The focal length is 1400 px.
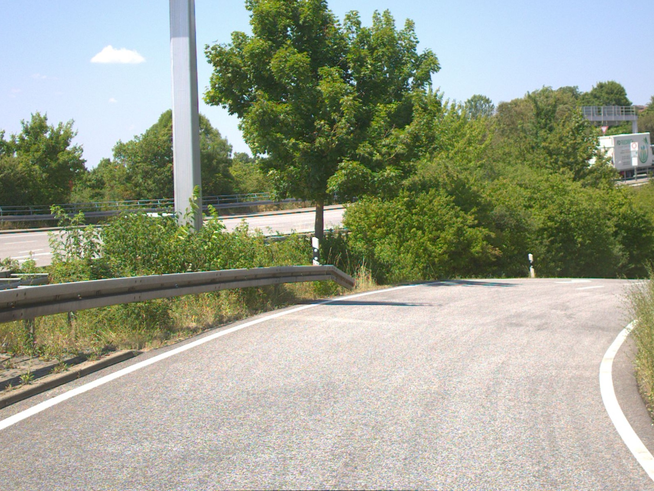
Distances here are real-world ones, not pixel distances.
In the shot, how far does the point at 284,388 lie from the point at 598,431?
3254 millimetres

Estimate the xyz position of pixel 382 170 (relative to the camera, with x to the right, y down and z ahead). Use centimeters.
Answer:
(129, -174, 3275)

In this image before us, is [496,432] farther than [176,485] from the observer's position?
Yes

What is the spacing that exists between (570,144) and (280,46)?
3260cm

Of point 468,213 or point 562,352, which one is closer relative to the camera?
point 562,352

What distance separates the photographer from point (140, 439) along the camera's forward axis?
965cm

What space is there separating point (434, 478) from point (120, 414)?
333 centimetres

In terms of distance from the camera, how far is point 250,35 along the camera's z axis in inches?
1379

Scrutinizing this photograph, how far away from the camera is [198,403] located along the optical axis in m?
11.6

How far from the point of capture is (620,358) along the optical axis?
1667cm

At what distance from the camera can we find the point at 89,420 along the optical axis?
10.5 metres

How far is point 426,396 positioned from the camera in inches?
488

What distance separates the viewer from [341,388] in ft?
42.4

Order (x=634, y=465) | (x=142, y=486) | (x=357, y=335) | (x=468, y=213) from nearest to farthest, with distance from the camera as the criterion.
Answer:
(x=142, y=486), (x=634, y=465), (x=357, y=335), (x=468, y=213)

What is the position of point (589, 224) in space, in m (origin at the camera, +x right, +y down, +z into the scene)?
(10.06, -0.79, 53.67)

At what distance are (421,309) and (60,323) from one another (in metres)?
9.96

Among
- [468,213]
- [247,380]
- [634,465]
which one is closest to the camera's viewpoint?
[634,465]

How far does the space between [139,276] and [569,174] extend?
38.5 metres

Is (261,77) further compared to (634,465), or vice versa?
(261,77)

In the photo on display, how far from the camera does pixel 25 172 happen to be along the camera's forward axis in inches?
3053

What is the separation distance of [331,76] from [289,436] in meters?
24.8

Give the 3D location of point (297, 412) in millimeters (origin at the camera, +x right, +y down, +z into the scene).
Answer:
(-235, 1324, 11221)

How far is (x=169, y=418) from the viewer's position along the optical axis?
421 inches
